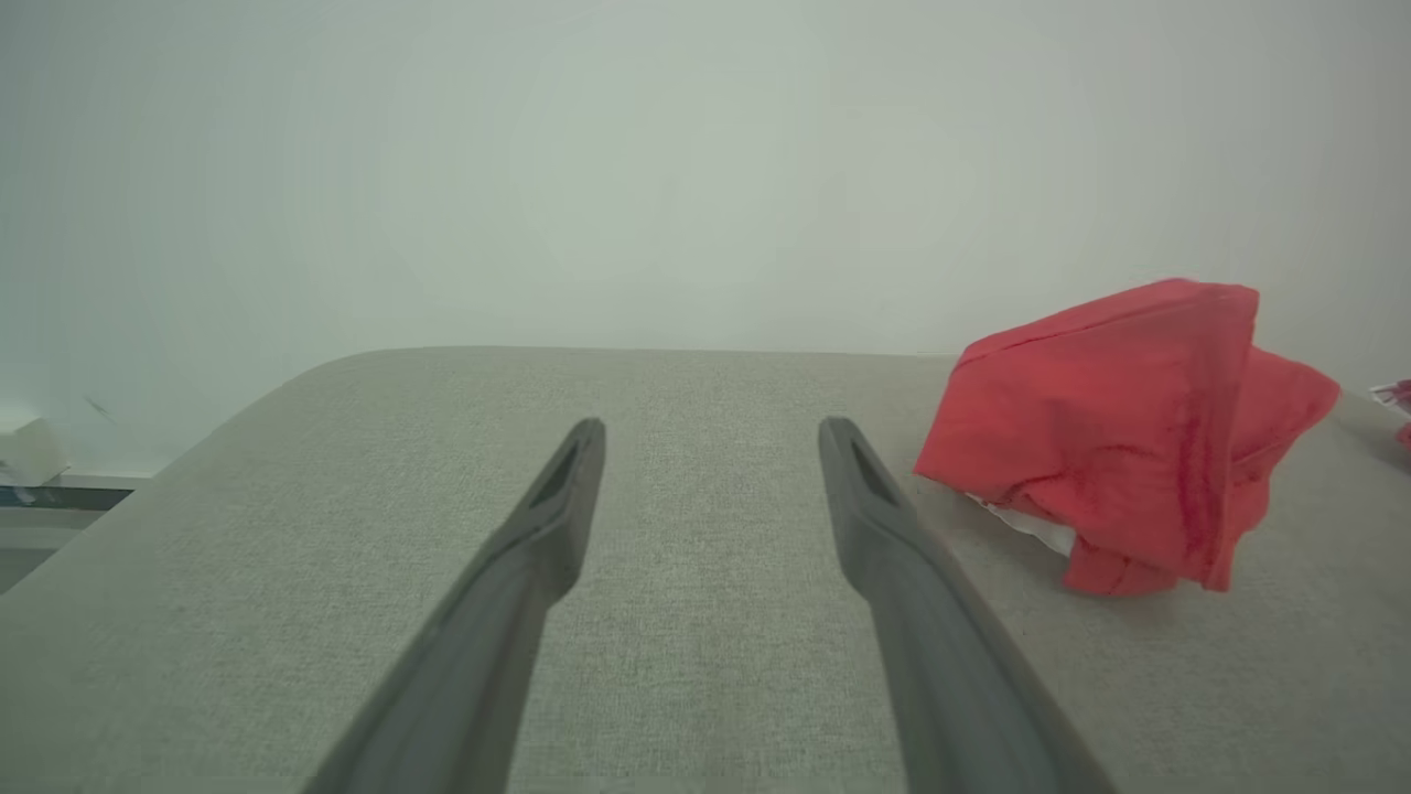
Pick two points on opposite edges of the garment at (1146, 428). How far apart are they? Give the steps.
Physical size ≈ 15.9 cm
Opposite edges: (986, 337), (1267, 498)
Apparent size = √((1267 − 986)² + (498 − 337)²) = 324 px
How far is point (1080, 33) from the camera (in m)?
0.528
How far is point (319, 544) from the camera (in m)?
0.259
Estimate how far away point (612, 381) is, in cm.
41.5
